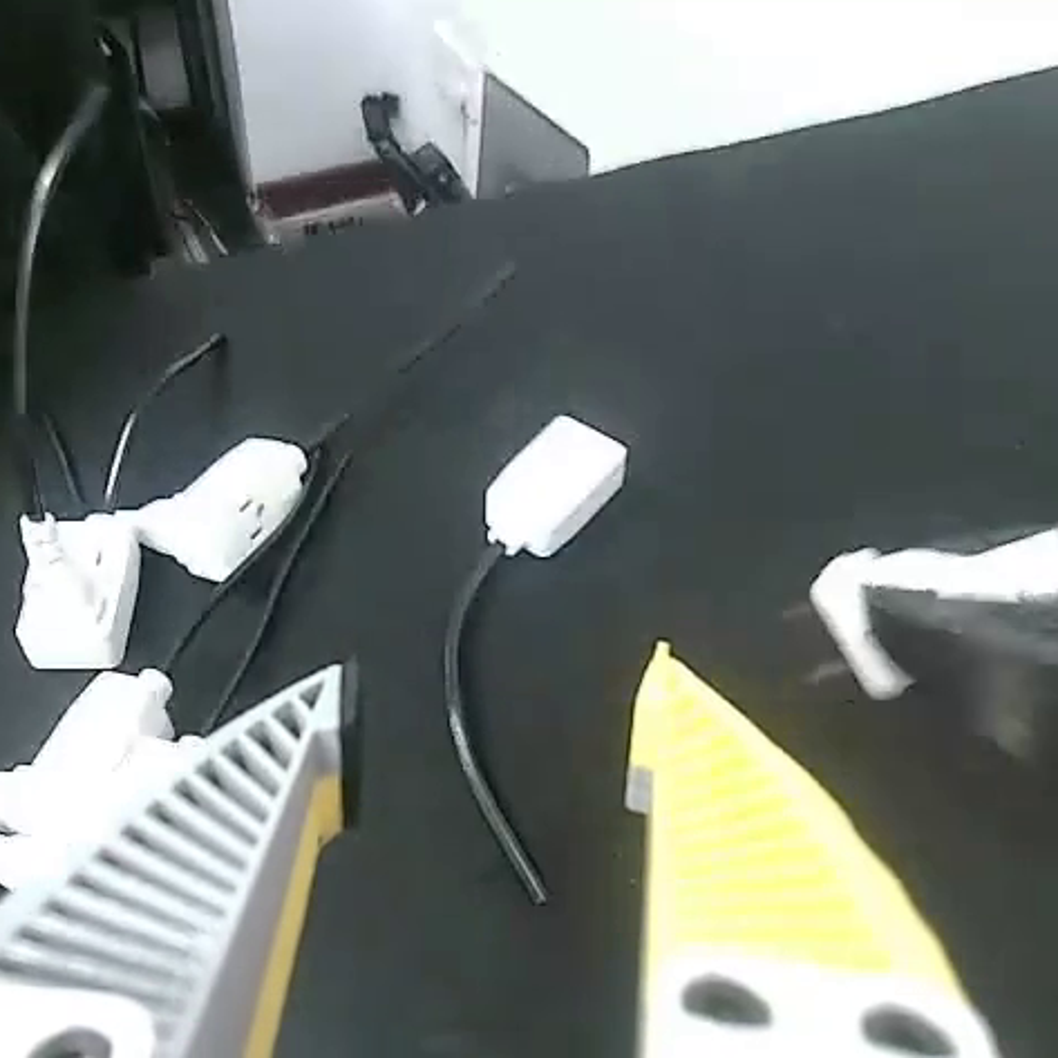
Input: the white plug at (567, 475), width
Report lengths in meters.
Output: 0.031 m
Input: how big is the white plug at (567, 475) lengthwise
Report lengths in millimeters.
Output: 51 mm
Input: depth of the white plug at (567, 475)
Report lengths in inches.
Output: 12.9 in
